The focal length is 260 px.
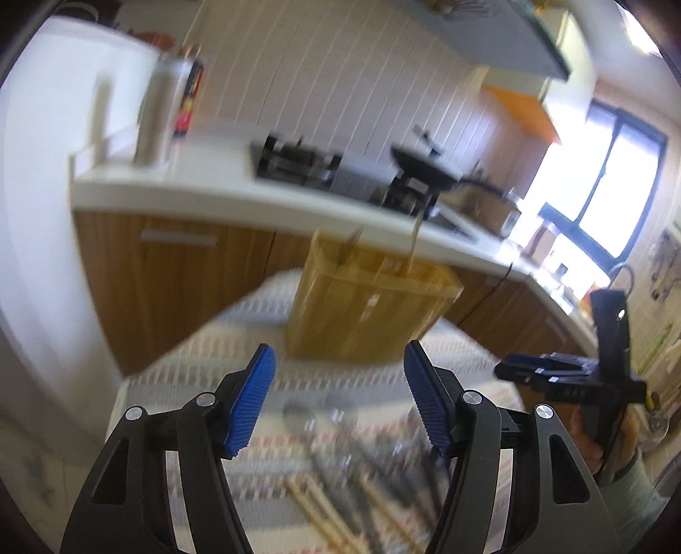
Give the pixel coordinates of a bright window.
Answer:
[603,196]

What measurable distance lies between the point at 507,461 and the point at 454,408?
0.385 m

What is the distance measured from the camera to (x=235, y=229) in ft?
1.363

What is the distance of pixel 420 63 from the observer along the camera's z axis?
767 millimetres

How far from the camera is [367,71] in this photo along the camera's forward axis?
754mm

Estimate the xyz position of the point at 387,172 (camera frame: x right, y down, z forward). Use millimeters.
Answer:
(203, -478, 1060)

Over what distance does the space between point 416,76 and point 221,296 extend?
1.090 metres

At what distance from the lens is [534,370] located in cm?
18.5

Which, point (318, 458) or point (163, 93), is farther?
point (163, 93)

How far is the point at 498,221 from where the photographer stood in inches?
44.07

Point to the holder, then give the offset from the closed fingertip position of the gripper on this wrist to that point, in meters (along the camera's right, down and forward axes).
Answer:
(371,307), offset (0.033, -0.008, 0.144)

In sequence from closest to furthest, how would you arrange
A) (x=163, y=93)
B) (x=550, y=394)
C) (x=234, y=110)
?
(x=550, y=394) < (x=163, y=93) < (x=234, y=110)

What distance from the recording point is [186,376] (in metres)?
0.239

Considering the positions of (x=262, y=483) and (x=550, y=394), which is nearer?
(x=550, y=394)

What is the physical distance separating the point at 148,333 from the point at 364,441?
0.534 meters

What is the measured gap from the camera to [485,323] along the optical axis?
106.9cm

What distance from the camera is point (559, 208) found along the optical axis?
1.222 meters

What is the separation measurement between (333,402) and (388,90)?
1.075 metres

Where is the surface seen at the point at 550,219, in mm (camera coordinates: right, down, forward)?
(1381, -413, 1276)
